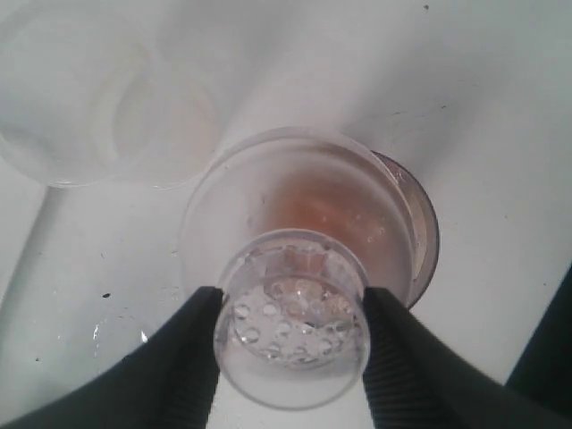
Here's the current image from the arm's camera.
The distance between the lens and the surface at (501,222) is 33 cm.
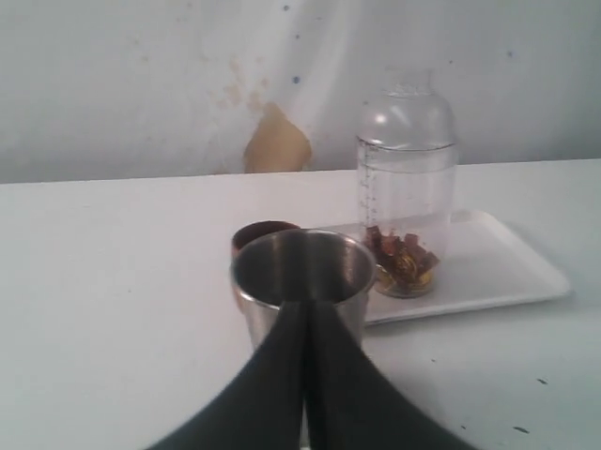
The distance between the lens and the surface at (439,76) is 74 cm.
